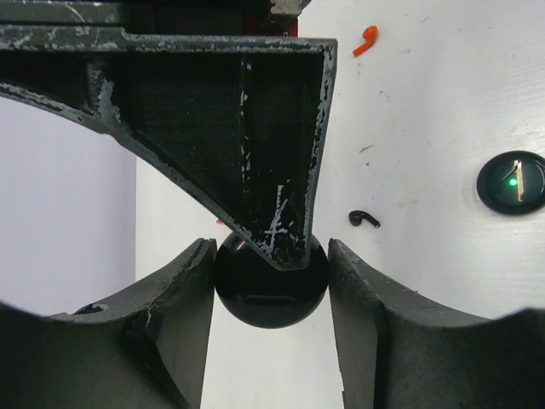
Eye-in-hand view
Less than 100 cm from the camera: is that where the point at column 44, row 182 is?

yes

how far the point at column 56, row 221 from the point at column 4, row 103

Estimated: 20 cm.

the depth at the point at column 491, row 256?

Close to 27 cm.

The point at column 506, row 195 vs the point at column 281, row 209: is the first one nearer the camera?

no

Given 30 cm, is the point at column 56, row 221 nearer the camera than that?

no

